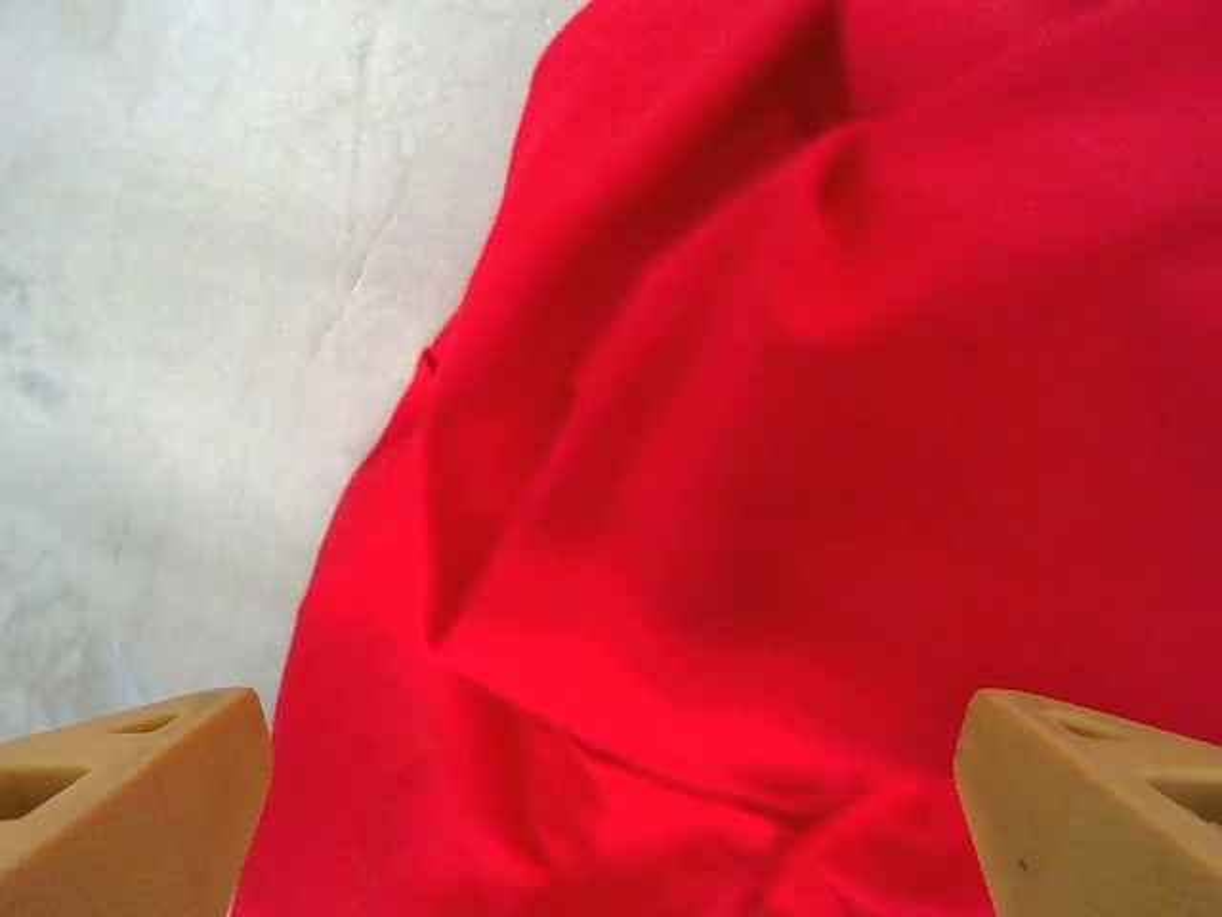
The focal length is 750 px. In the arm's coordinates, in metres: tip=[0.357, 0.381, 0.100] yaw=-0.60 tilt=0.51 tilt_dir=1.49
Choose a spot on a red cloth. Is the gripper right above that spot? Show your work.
Red cloth: at (863, 476)
Going straight down, the gripper lands at: (710, 592)
Offset right in the picture ~ 0.032 m
Offset up in the picture ~ 0.029 m
Picture right, in the arm's axes = (cos(yaw), sin(yaw)) = (cos(-0.60), sin(-0.60)) = (0.825, -0.565)
Picture up, in the arm's axes = (-sin(yaw), cos(yaw)) = (0.565, 0.825)
Move = offset right * picture right + offset up * picture up = 0.032 * (0.825, -0.565) + 0.029 * (0.565, 0.825) = (0.043, 0.006) m
New position = tip + move = (0.357, 0.381) + (0.043, 0.006) = (0.400, 0.387) m
Distance to move = sqrt(0.043**2 + 0.006**2) = 0.043 m
Lined up (within 0.02 m)? 0.043 >= 0.02, so no
